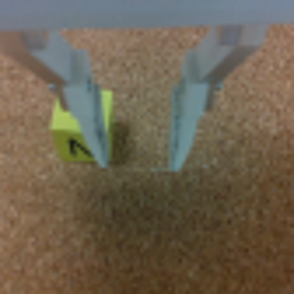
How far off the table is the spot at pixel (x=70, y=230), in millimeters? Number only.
0

